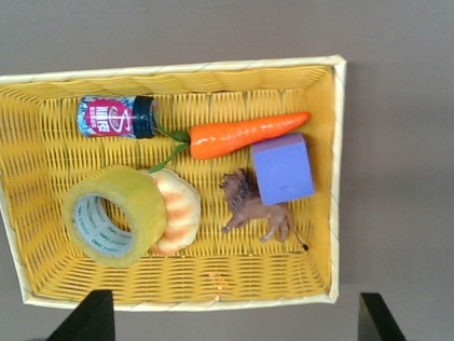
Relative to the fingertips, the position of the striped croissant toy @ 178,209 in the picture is higher.
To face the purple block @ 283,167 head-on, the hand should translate 3 centimetres to the right and 1 centimetre up.
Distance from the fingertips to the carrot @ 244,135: 32 centimetres.
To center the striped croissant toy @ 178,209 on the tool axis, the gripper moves 9 centimetres to the left and 5 centimetres down.
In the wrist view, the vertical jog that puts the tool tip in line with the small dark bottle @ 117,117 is 6 centimetres up.
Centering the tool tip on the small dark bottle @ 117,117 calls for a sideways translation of 15 centimetres to the left.
